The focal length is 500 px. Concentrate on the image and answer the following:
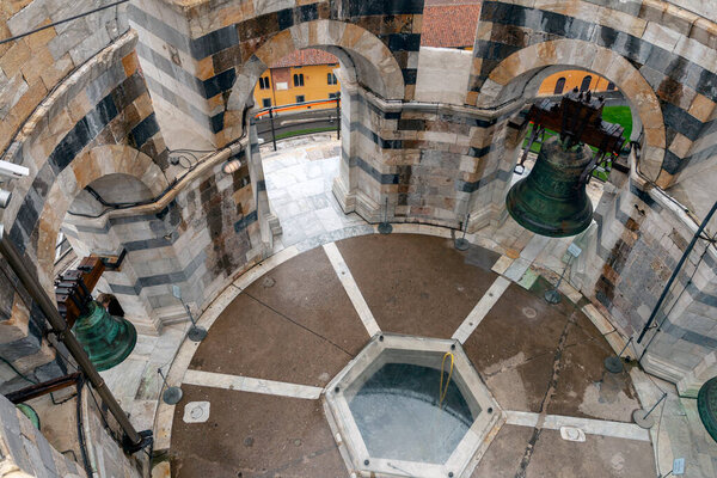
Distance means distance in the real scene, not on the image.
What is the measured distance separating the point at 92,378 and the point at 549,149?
926 centimetres

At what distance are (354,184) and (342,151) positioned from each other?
125cm

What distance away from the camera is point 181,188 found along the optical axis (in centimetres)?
1188

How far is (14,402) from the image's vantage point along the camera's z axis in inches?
271

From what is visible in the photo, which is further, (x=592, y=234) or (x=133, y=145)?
(x=592, y=234)

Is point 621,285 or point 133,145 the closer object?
point 133,145

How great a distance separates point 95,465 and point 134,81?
702cm

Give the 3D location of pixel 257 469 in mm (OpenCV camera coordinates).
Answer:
(-2445, 5570, 12094)

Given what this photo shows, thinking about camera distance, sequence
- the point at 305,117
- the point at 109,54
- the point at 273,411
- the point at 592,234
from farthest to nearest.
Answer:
the point at 305,117 > the point at 592,234 > the point at 273,411 > the point at 109,54

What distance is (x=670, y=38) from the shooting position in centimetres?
1041

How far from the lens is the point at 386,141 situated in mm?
15398

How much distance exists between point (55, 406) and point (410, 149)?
38.1 ft

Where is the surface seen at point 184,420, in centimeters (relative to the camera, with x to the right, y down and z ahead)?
(-450, 468, 1292)

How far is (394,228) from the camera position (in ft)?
58.5

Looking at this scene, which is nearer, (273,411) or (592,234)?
(273,411)

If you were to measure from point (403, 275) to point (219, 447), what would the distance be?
744 cm

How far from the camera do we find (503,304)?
51.0ft

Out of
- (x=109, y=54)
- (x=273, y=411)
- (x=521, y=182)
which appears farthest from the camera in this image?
(x=273, y=411)

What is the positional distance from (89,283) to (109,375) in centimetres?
630

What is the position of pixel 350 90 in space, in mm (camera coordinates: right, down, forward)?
(-234, -4489, 15070)

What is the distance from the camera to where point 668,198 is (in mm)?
11625

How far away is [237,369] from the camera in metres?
14.0

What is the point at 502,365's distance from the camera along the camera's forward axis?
46.0ft
